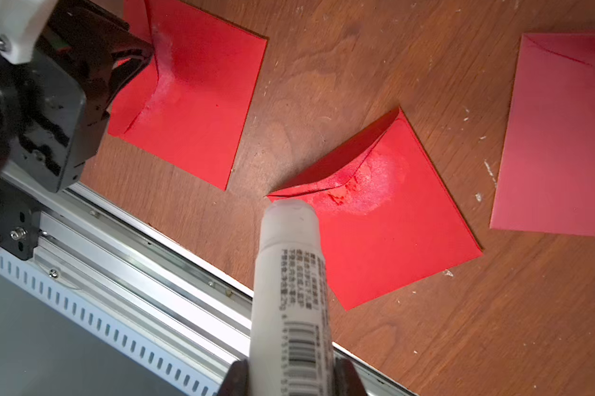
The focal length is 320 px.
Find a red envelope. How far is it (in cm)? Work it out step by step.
Position in the image: (395, 231)
Edge pixels: (333, 151), (417, 280)
Apparent span = √((417 − 333)² + (280 − 151)²) = 154 px
Real span ≈ 10.8 cm
Distance from the camera = focal length × real span / apparent span = 320 × 10.8 / 154 = 22.4 cm
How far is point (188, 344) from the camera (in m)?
0.314
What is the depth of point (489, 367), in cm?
23.9
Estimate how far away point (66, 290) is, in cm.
33.6
